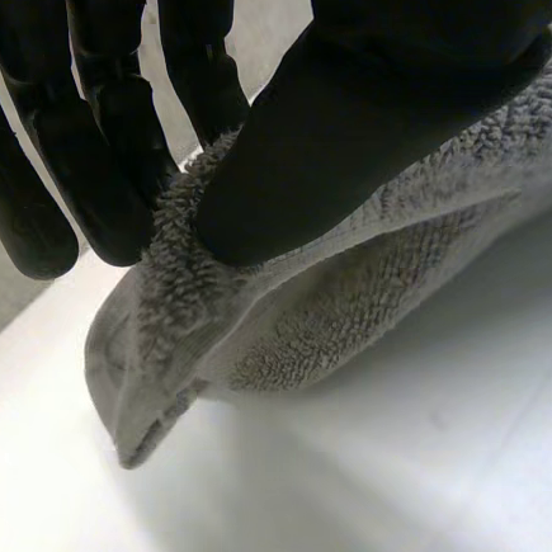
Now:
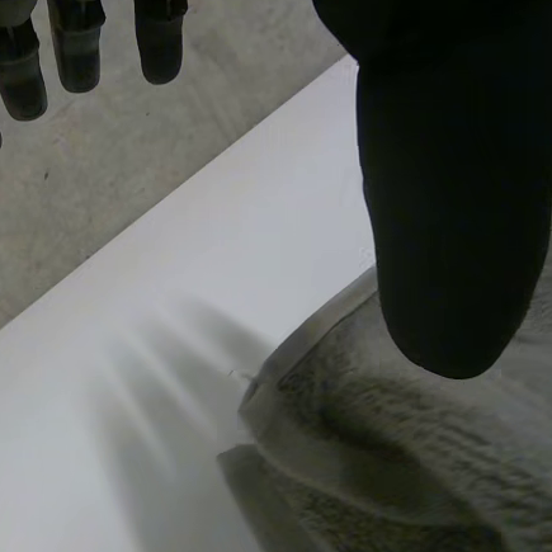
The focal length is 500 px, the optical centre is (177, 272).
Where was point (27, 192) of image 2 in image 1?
out of view
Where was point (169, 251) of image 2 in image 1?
[99, 295]
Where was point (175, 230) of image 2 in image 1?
[104, 274]
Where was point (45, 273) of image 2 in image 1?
out of view
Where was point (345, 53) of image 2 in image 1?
hidden
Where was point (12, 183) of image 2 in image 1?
out of view
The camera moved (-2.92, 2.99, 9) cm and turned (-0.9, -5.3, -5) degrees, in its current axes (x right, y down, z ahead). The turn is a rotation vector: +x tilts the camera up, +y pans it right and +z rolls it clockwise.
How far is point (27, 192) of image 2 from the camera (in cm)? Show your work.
Match in image 1: out of view, so can't triangulate
Estimated depth: about 52.5 cm
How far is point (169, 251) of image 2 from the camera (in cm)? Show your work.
Match in image 1: (99, 295)
Lens distortion: small
Without the rotation = (99, 295) rotated by (0.9, 5.3, 5) degrees = (144, 282)
Disparity in y = 282 - 251 = 31 px
Pixels from centre = 282 - 272 = 10 px
Depth = (focal length * move down - pixels from centre * move ahead) / disparity = (500 * 2.99 - 10 * 9) / 31 = (1495 - 90) / 31 = 1405 / 31 = 45.3 cm
